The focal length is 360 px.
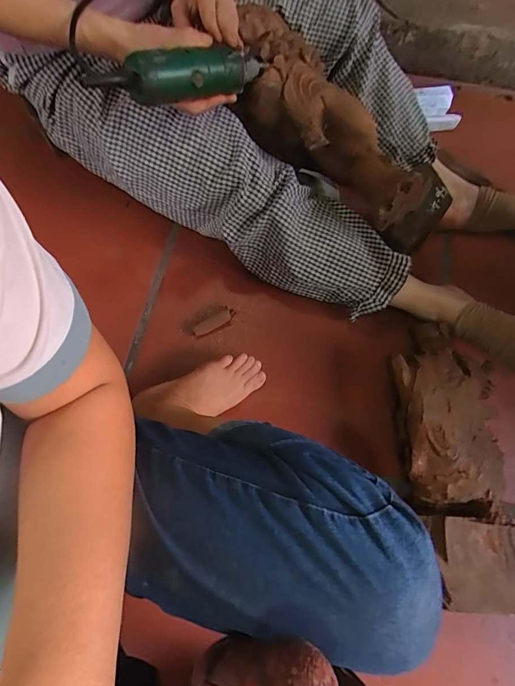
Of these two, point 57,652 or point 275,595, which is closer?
point 57,652

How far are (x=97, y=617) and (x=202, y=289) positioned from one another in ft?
1.725

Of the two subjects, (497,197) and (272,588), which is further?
(497,197)

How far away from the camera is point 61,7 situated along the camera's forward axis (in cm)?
40.2

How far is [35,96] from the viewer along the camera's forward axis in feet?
1.743

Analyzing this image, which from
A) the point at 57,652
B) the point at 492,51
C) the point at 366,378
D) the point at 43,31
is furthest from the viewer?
the point at 492,51

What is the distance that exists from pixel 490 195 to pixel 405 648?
706 millimetres

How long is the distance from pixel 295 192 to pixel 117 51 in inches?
10.88

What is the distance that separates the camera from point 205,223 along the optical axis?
2.047 ft

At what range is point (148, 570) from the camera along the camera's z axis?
0.264m

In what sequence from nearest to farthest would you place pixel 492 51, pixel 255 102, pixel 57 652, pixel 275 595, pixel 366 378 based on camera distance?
pixel 57 652
pixel 275 595
pixel 255 102
pixel 366 378
pixel 492 51

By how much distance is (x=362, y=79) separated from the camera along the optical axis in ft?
2.079

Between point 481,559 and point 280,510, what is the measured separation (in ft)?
1.162

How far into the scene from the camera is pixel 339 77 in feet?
2.090

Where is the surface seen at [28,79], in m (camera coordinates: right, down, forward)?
(-0.322, -0.371, 0.511)

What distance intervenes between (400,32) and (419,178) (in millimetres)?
506

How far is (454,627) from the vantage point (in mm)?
488

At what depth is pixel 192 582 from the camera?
242mm

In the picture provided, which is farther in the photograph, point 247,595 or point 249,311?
point 249,311

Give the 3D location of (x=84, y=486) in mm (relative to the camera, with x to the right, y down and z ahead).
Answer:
(-104, 86, 220)

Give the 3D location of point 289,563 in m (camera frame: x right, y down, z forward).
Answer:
(0.020, 0.138, 0.229)

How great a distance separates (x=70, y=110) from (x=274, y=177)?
307 millimetres

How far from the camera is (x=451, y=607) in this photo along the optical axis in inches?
16.66
